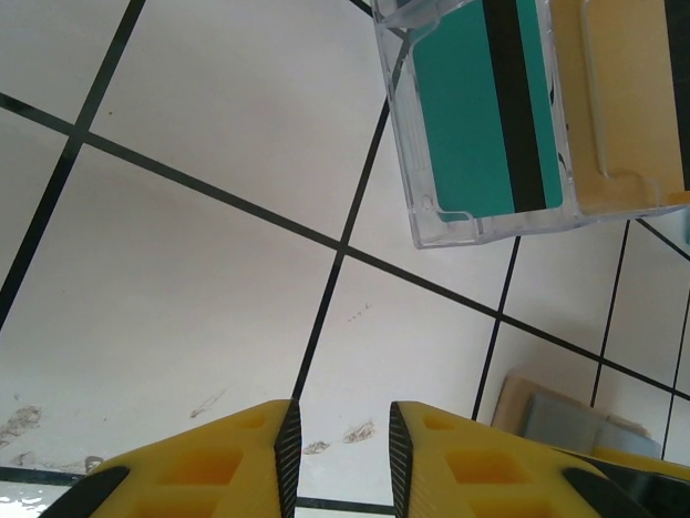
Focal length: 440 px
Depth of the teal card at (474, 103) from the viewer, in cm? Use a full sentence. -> From where the picture was taken, the teal card at (474, 103) is about 16.7 centimetres away.
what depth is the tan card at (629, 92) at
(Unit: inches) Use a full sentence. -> From the viewpoint of this photo, the tan card at (629, 92) is 6.1 inches away.
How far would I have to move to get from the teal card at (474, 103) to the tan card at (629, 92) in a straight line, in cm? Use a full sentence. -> The distance from the teal card at (474, 103) to the tan card at (629, 92) is 5.3 centimetres.
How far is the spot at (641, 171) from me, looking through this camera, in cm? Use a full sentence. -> The spot at (641, 171) sits 15.6 centimetres from the camera.
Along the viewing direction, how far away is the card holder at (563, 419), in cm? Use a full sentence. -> The range from the camera to the card holder at (563, 419) is 24.2 centimetres.
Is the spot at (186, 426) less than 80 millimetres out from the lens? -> no
